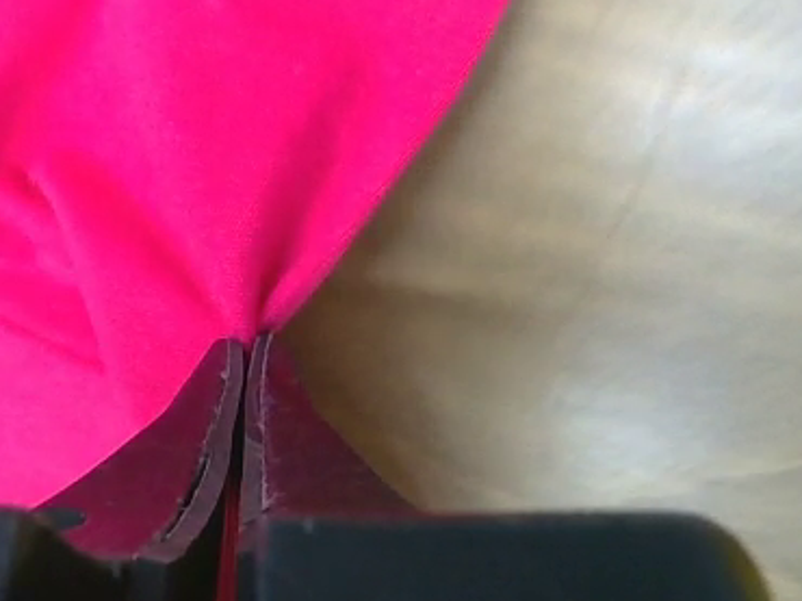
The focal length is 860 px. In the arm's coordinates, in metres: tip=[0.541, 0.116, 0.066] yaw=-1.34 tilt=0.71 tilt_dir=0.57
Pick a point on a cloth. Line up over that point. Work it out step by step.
Cloth: at (107, 9)
Going straight down, the gripper lands at: (287, 319)
Gap right in the picture ≈ -0.036 m
Gap up in the picture ≈ 0.061 m
Picture right, in the arm's axes = (cos(yaw), sin(yaw)) = (cos(-1.34), sin(-1.34)) = (0.229, -0.973)
Picture up, in the arm's axes = (-sin(yaw), cos(yaw)) = (0.973, 0.229)
Move = gap right · picture right + gap up · picture up = -0.036 · (0.229, -0.973) + 0.061 · (0.973, 0.229) = (0.051, 0.049) m
Target = tip + move = (0.541, 0.116) + (0.051, 0.049) = (0.592, 0.165) m
Length of the move = √(0.051² + 0.049²) = 0.071 m
Lined up to begin with (within 0.02 m)? 0.071 ≥ 0.02, so no
